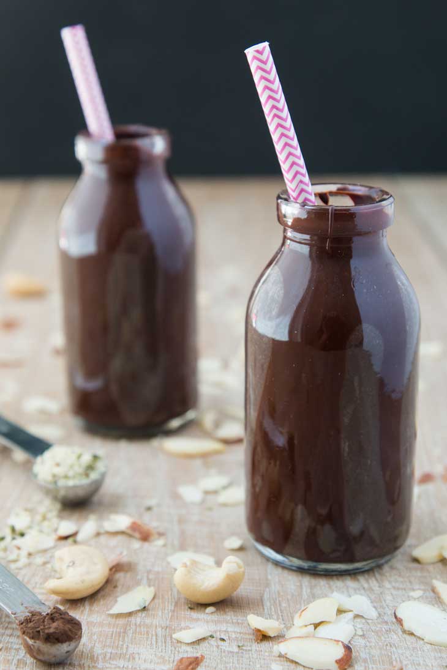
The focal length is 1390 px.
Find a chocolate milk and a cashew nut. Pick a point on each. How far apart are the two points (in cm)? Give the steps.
Chocolate milk: at (332, 388), depth ≈ 46.9 cm
Cashew nut: at (209, 579), depth ≈ 47.6 cm
Offset across the image ≈ 7.7 cm
Depth offset = 47.6 − 46.9 = 0.7 cm
Straight-line distance = √(offset across the image² + depth offset²) = √(7.7² + 0.7²) = 7.7 cm
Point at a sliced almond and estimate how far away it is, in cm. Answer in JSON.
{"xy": [191, 446], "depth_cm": 58.7}
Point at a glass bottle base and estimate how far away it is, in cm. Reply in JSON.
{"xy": [320, 566], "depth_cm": 48.9}
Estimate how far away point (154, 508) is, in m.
0.539
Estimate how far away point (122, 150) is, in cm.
56.5
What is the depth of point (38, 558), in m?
0.502
